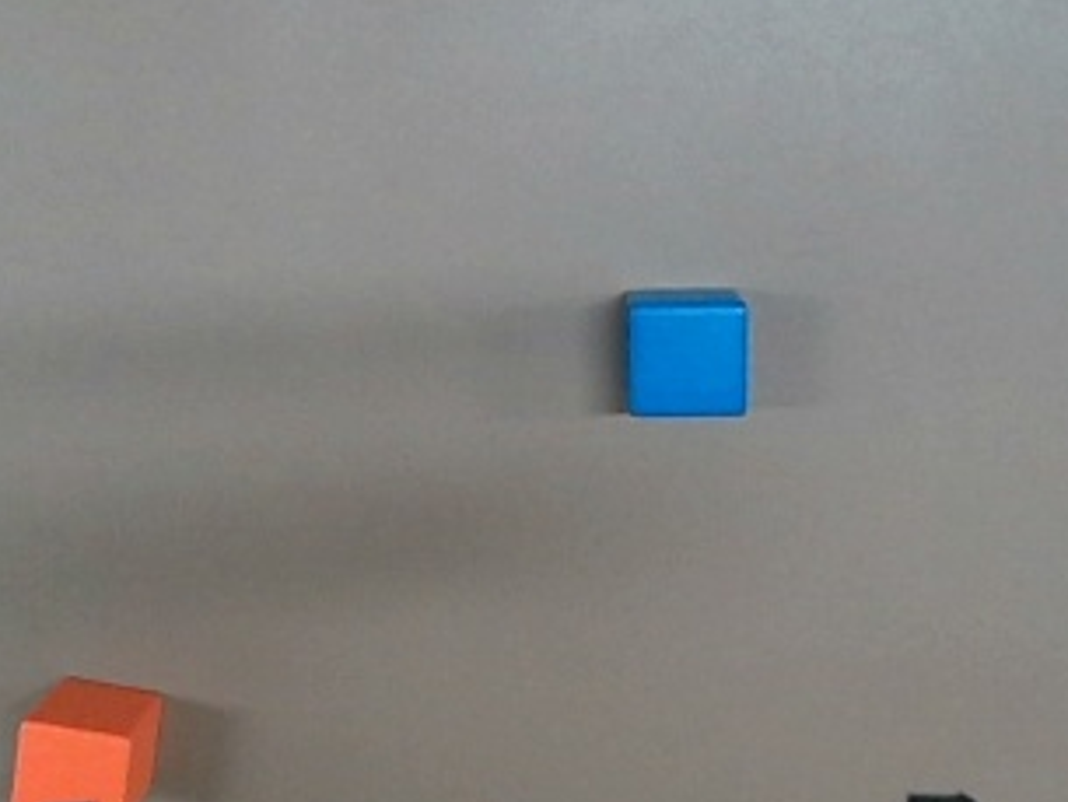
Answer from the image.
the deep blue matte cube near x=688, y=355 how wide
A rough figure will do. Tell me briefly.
Somewhere near 53 mm.
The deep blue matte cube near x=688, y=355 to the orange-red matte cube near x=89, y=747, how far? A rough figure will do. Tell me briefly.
Close to 317 mm.
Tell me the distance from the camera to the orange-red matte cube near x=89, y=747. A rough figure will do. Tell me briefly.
I'd say 597 mm.
